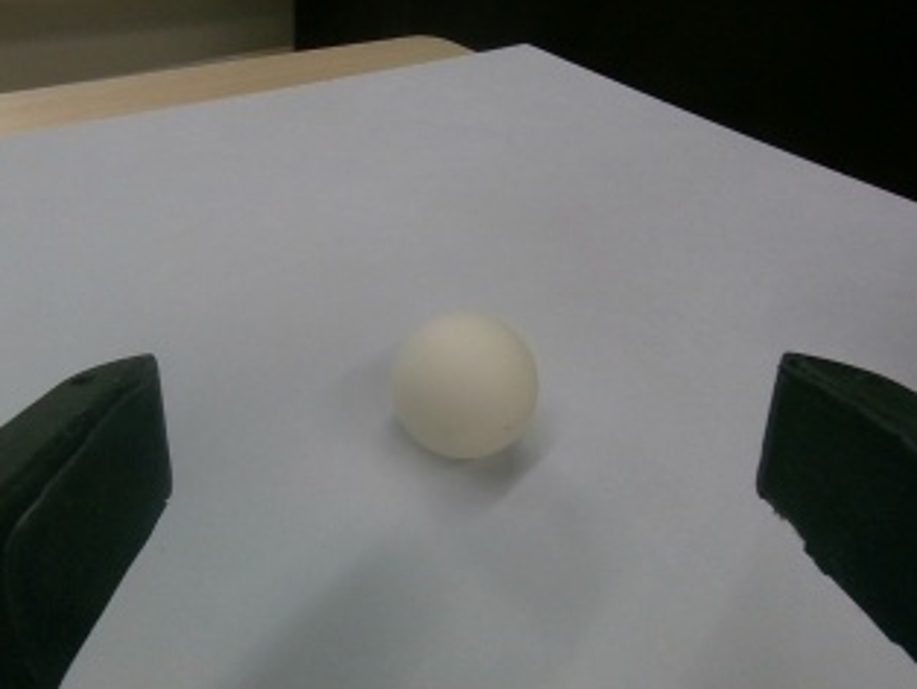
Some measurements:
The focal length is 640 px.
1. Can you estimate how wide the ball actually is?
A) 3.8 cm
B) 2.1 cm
A
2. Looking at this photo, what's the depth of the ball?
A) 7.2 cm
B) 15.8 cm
B
